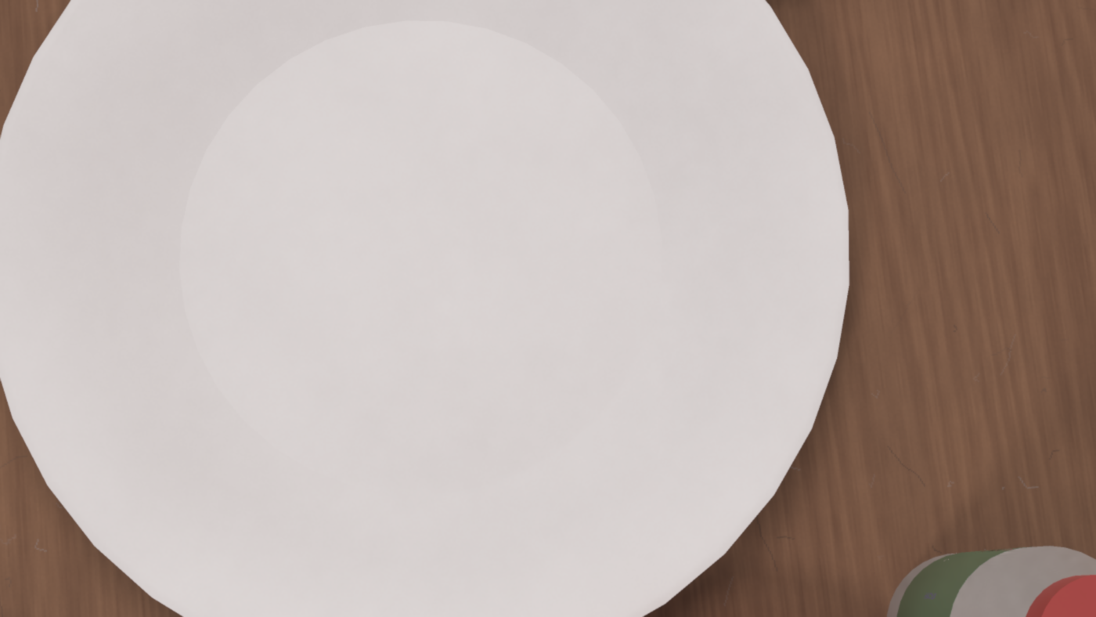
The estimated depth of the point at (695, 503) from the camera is 527 mm.
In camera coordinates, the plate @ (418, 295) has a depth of 550 mm.
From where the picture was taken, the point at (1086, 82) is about 567 mm away.
